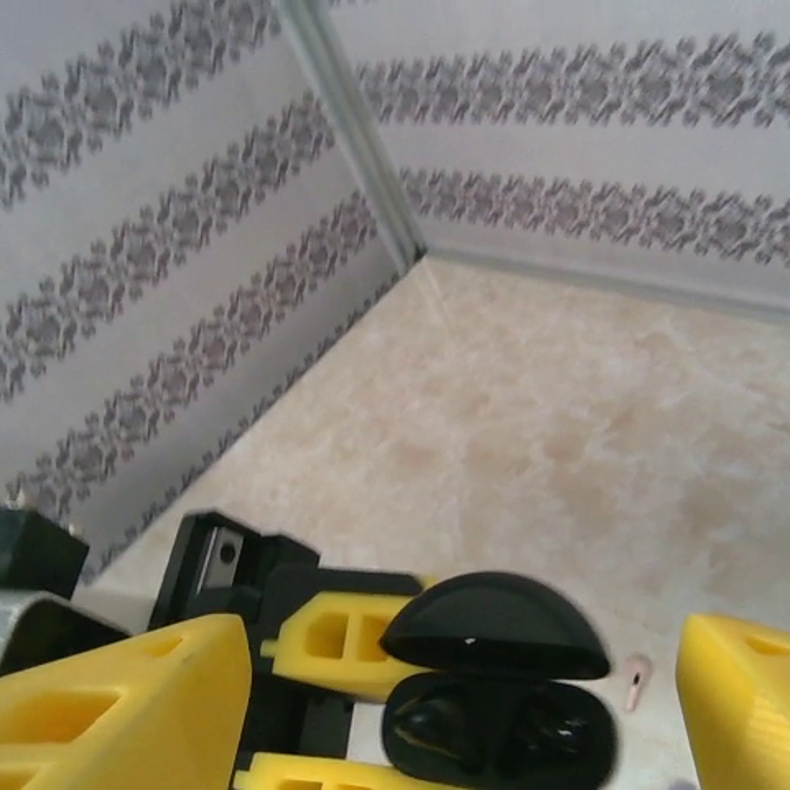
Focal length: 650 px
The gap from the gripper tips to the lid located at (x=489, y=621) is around 3.5 cm.
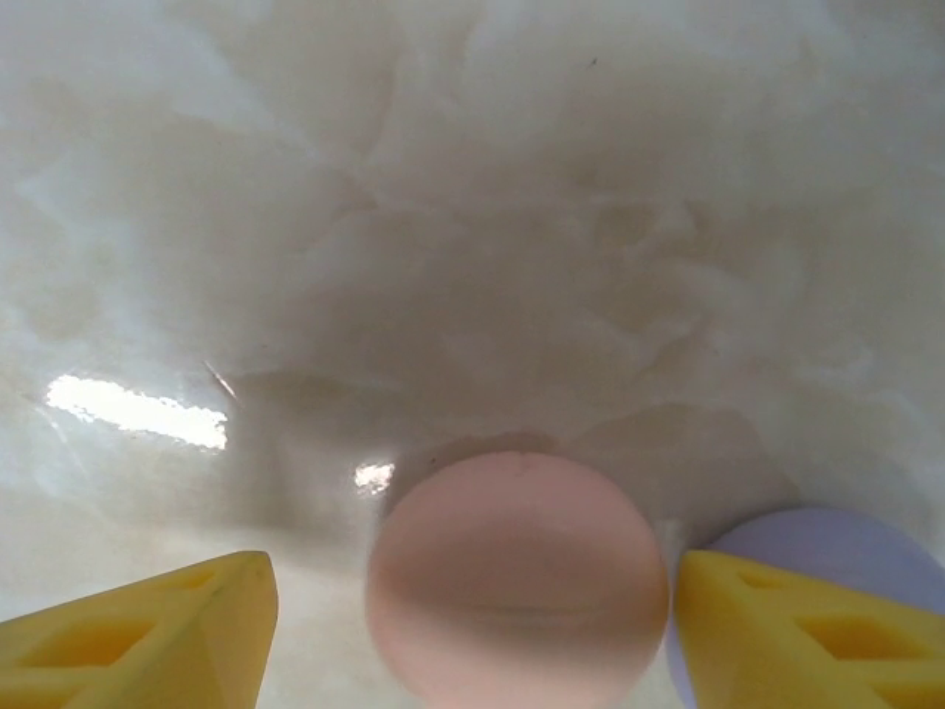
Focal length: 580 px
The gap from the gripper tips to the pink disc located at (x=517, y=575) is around 0.8 cm.
